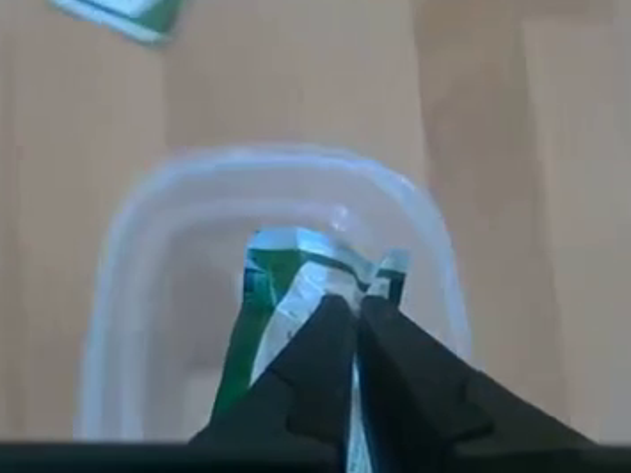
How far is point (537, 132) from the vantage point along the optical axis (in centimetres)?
22.4

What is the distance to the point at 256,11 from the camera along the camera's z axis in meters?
0.201

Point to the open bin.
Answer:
(132, 296)

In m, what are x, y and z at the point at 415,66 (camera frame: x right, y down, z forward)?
(0.037, -0.063, 0.214)

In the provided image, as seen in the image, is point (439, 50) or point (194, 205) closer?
point (194, 205)

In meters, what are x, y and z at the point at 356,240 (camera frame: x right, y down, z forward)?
(0.014, 0.001, 0.203)

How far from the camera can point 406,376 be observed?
0.238ft

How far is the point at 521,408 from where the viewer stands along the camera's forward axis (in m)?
0.063

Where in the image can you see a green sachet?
(272,313)

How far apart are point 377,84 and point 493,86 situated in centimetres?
4.7

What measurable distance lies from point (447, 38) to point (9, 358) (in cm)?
18.8

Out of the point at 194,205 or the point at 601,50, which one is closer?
the point at 194,205

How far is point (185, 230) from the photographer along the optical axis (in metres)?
0.190

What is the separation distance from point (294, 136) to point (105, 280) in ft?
0.260

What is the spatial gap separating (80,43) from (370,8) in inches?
4.06

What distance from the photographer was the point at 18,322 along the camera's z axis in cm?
17.6

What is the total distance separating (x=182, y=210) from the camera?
19.0 centimetres

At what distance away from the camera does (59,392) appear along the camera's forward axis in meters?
0.177

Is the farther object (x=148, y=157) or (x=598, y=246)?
(x=598, y=246)
